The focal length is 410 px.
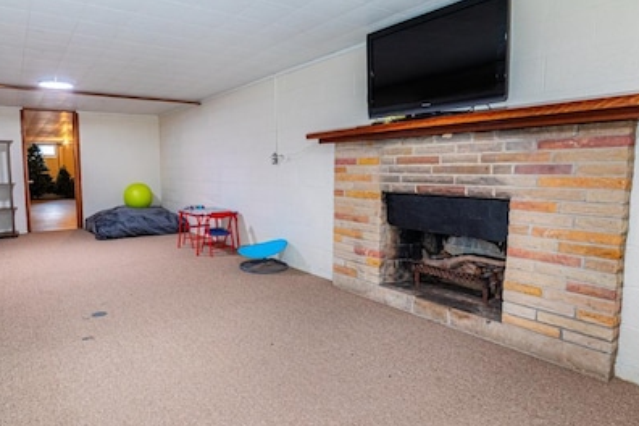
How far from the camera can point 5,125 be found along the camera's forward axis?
583cm

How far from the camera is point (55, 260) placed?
4436mm

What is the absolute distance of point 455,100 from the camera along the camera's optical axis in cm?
288

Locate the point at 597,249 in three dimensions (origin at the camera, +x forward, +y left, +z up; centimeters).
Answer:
(245, -142, -19)

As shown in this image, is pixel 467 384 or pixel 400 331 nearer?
pixel 467 384

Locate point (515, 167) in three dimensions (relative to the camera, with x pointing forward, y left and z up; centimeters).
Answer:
(273, -115, 28)

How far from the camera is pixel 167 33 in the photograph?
10.2 feet

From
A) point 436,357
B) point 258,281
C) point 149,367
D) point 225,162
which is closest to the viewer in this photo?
point 149,367

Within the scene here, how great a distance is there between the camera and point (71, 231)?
643 centimetres

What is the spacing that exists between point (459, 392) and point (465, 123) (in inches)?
62.1

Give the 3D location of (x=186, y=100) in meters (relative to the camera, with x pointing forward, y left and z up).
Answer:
(6.00, 2.07, 1.72)

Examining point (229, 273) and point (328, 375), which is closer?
point (328, 375)

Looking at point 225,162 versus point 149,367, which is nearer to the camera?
point 149,367

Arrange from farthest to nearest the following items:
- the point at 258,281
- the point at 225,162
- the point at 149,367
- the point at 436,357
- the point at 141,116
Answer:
the point at 141,116 > the point at 225,162 > the point at 258,281 > the point at 436,357 > the point at 149,367

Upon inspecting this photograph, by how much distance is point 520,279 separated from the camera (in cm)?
273

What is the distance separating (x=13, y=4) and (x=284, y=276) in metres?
3.15

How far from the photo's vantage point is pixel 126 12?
266 centimetres

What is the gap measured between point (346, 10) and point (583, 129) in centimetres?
162

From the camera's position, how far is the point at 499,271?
3.14m

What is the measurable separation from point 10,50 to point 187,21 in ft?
5.92

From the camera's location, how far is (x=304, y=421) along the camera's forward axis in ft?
5.99

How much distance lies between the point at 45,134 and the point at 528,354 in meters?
12.3

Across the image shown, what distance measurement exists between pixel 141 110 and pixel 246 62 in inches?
143
